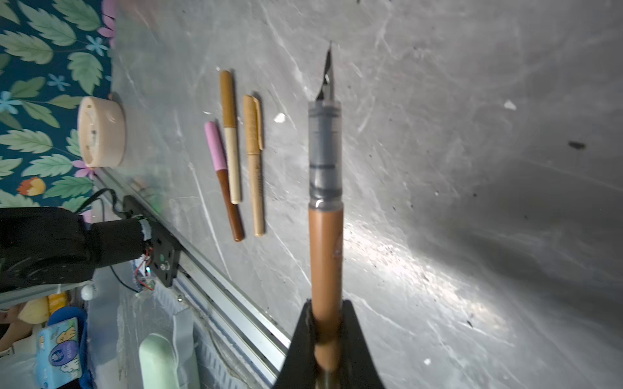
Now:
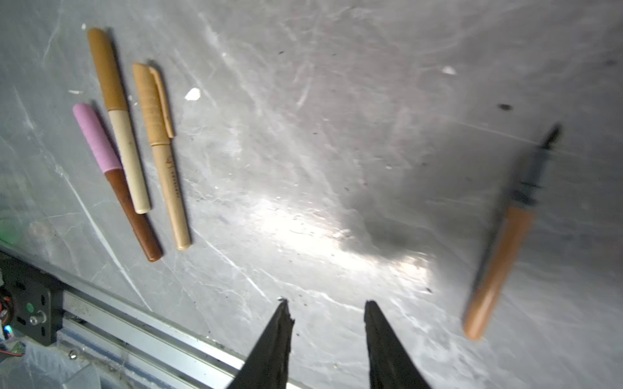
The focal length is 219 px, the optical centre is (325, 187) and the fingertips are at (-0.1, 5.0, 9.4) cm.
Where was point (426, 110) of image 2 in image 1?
[481, 143]
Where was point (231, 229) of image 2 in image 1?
[294, 227]
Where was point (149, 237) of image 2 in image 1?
[237, 222]
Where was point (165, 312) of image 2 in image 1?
[240, 283]
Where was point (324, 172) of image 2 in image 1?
[375, 191]
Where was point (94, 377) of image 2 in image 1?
[190, 318]
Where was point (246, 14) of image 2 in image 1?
[325, 57]
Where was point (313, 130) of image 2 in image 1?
[369, 153]
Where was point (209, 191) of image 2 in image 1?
[281, 194]
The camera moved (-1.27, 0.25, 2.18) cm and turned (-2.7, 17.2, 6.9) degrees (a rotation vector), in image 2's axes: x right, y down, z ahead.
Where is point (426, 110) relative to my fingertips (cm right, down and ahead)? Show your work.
In image 1: (481, 143)
Lens distortion: small
Corrected for the turn = (481, 143) rotated by (2.7, -17.2, -6.9) degrees = (393, 127)
Disparity in x = 393 - 426 = -33 px
Pixels from centre = 393 - 325 = 68 px
Depth = (focal length * move right - pixels from centre * move ahead) / disparity = (219 * (-1.27) - 68 * 2.18) / (-33) = (-278.13 - 148.24) / (-33) = -426.37 / (-33) = 12.9 cm
Right of the camera ≈ 5.9 cm
Down from the camera ≈ -4.3 cm
Offset = (right, down, depth) - fingertips = (5.9, -4.3, 12.9) - (-0.1, 5.0, 9.4) = (6.0, -9.3, 3.5) cm
Is that point where the fingertips would close? no
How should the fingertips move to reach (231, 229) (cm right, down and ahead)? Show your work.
In image 1: (294, 227)
Lens distortion: small
Corrected for the turn = (294, 227) rotated by (2.7, -17.2, -6.9) degrees = (228, 227)
Disparity in x = 228 - 231 = -3 px, too small to triangulate
Estimated depth ≈ 17.2 cm
Right of the camera ≈ -7.4 cm
Down from the camera ≈ 3.1 cm
Offset = (right, down, depth) - fingertips = (-7.4, 3.1, 17.2) - (-0.1, 5.0, 9.4) = (-7.3, -1.9, 7.8) cm
Is that point where the fingertips would close? no
